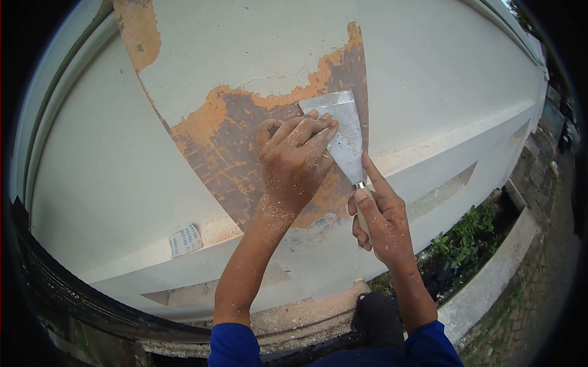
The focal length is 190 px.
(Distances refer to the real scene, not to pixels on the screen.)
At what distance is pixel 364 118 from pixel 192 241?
0.429m

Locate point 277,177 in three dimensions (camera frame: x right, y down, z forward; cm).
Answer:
(-2.3, -1.4, 20.0)

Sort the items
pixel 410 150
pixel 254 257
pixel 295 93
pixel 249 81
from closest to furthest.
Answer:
pixel 249 81
pixel 295 93
pixel 254 257
pixel 410 150

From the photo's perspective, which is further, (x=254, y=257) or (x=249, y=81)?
(x=254, y=257)

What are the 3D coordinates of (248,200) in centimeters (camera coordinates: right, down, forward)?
(-8.5, 1.6, 30.9)

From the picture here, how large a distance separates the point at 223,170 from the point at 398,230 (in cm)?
24.1

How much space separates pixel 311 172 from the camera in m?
0.190

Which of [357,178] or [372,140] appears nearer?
[357,178]

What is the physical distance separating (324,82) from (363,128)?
10.1 cm

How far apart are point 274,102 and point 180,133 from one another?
4.92 inches

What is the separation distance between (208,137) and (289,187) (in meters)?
0.123

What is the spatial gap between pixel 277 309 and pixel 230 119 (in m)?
1.286

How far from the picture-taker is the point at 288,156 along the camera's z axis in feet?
0.595

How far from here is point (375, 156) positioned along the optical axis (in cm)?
40.9

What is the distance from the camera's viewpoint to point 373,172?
0.696 ft

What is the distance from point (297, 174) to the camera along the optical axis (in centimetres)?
18.6

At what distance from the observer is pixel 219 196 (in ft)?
0.934

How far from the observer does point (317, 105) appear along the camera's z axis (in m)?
0.218

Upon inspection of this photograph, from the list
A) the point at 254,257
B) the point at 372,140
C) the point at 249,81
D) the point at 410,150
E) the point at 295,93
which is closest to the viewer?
the point at 249,81

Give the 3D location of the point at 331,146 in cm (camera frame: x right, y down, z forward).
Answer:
(4.0, -5.4, 22.3)

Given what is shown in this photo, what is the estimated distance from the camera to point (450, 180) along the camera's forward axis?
90.1 centimetres

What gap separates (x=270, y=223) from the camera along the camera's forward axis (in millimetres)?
237

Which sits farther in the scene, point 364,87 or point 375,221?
point 364,87
